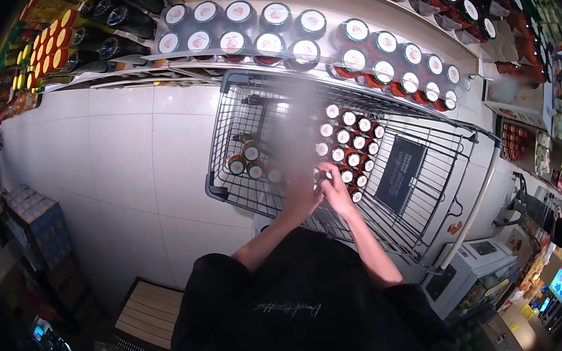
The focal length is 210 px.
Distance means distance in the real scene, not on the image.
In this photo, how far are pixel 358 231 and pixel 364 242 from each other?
0.028 metres

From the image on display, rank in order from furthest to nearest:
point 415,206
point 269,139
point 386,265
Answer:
point 269,139 > point 415,206 > point 386,265

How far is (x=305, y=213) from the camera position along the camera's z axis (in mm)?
454

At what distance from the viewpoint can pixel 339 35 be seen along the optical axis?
36.9cm

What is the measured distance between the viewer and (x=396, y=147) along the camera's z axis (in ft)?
2.310

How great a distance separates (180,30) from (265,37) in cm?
19.1

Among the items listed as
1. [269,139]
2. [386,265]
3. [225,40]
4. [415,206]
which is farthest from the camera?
[269,139]

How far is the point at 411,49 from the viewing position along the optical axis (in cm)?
34.3

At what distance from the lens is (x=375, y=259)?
0.391 meters

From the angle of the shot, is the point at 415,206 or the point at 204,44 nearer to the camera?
the point at 204,44

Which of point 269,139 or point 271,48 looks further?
point 269,139

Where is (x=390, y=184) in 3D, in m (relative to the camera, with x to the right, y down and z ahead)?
(0.420, 0.034, 0.723)

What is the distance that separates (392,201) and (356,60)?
55.5 centimetres

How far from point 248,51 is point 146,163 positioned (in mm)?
1474

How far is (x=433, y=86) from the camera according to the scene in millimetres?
365

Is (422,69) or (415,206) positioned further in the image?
(415,206)

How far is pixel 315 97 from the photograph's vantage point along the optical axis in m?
0.803

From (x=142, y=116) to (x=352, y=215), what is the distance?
1.585 m

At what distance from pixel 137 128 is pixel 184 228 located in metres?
0.930

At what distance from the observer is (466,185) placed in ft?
4.561

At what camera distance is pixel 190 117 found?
4.318ft

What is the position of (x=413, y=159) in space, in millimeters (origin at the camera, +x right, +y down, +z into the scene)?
(470, -58, 629)

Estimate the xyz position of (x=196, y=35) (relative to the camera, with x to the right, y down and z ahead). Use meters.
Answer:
(-0.179, -0.287, 0.331)
